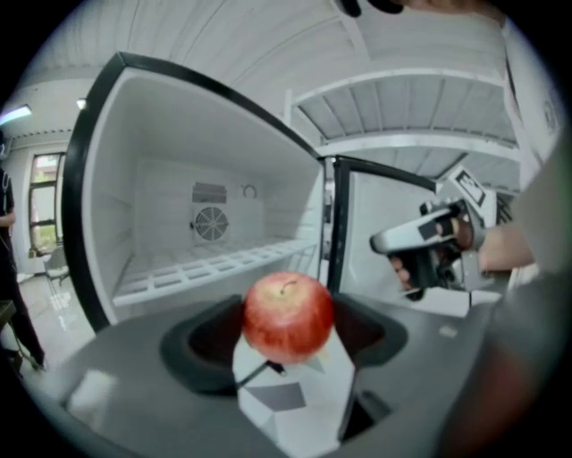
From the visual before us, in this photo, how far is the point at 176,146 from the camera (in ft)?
0.57

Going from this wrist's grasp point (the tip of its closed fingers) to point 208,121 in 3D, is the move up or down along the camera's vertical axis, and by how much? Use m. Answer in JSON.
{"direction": "up", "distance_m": 0.193}

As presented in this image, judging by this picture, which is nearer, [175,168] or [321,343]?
[321,343]

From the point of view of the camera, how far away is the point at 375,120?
74.3 cm

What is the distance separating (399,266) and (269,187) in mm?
381

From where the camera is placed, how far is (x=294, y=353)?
0.07 meters

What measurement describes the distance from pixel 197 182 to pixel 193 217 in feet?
0.27

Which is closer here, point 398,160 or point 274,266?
point 274,266

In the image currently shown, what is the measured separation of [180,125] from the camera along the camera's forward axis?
126 mm

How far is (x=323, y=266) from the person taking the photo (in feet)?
1.12

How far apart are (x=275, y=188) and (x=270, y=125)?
232 millimetres

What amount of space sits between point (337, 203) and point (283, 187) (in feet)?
0.53

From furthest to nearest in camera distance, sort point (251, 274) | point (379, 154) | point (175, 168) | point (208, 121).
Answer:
point (379, 154), point (251, 274), point (175, 168), point (208, 121)

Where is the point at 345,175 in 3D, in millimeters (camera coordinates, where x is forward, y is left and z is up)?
(290, -136, 125)

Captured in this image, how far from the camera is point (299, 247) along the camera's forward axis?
0.28 meters

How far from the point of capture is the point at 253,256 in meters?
0.20

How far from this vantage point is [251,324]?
7.2 cm

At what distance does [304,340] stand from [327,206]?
294 mm

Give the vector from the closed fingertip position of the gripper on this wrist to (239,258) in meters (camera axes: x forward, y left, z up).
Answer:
(0.081, 0.078, 0.009)

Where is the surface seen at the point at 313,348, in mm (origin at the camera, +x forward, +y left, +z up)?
(71, -17, -79)

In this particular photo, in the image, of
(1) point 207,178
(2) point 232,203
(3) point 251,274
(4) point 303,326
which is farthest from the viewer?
(3) point 251,274

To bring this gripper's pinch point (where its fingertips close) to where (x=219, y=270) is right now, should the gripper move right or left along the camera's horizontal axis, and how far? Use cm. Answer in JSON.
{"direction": "left", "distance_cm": 8.7}

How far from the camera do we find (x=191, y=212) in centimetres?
26.6

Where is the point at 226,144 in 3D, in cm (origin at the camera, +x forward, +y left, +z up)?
(20.0, 10.5, 14.6)

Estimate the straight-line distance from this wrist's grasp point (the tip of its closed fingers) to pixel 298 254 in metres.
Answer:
0.26

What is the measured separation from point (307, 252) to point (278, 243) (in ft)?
0.29

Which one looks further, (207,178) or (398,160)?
(398,160)
